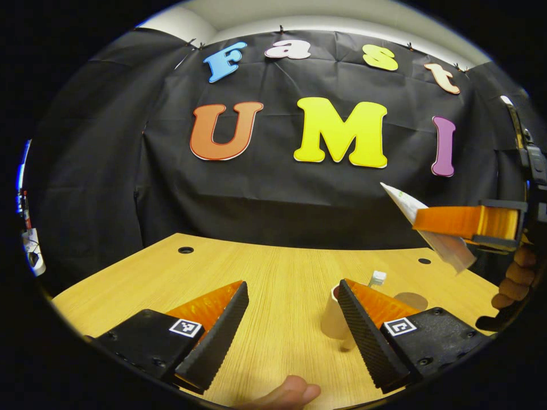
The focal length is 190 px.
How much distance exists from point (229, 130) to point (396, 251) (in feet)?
2.688

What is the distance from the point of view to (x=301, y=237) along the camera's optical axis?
0.625 m

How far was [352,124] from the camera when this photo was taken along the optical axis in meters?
0.565

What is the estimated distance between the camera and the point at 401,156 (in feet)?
1.789

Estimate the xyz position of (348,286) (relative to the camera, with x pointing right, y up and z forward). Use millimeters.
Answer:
(58, -74, 124)

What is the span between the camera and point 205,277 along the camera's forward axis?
373 millimetres

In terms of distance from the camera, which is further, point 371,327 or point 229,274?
point 229,274

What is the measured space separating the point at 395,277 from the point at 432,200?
0.439 metres

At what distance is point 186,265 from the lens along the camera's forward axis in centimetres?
41.5

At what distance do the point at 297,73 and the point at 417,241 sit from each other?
3.136 feet

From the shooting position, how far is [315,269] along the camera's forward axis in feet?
1.465

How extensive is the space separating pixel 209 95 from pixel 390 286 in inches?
39.69

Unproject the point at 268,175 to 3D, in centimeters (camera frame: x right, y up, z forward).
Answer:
(-2.0, 11.4, 61.6)

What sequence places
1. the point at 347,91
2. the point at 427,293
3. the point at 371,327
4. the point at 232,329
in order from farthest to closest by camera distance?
the point at 347,91, the point at 427,293, the point at 232,329, the point at 371,327

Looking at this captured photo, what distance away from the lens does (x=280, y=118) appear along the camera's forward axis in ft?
1.979

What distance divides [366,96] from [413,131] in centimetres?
25.5

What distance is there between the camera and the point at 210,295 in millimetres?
114

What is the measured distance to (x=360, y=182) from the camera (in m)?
0.576

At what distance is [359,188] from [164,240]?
28.44 inches

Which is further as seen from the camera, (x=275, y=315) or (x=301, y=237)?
(x=301, y=237)

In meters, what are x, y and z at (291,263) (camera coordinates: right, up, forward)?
(0.047, -0.186, 0.480)

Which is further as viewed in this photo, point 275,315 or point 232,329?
point 275,315

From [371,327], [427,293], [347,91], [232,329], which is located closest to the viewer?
[371,327]
